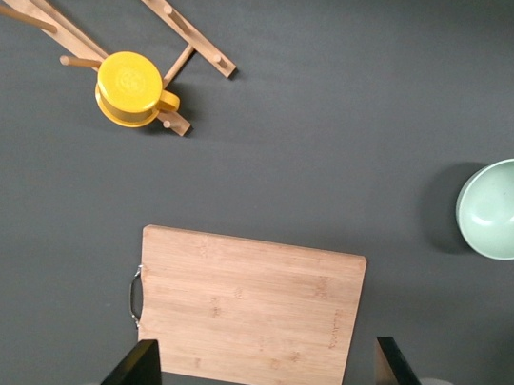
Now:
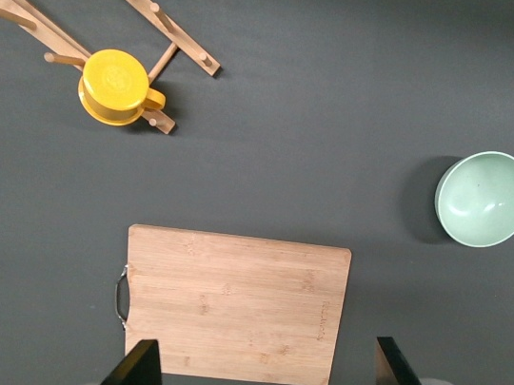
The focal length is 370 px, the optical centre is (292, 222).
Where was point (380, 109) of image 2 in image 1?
[400, 113]
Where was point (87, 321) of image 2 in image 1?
[101, 319]
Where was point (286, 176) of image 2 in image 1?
[301, 180]
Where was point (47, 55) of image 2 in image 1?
[62, 59]
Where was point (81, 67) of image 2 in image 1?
[97, 70]
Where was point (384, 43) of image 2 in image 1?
[405, 43]
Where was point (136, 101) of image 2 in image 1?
[150, 103]
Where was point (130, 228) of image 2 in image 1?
[145, 229]
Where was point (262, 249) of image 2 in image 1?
[274, 254]
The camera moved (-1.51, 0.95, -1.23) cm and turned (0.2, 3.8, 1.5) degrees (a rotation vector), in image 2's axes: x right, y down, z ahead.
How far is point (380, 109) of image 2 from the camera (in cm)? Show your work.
Match in image 1: (400, 113)
Lens distortion: small
Corrected for the turn = (400, 113) rotated by (-0.2, -3.8, -1.5) degrees = (371, 114)
Shift in x = 371 - 380 = -9 px, too small to triangulate
Depth ~ 52.7 cm
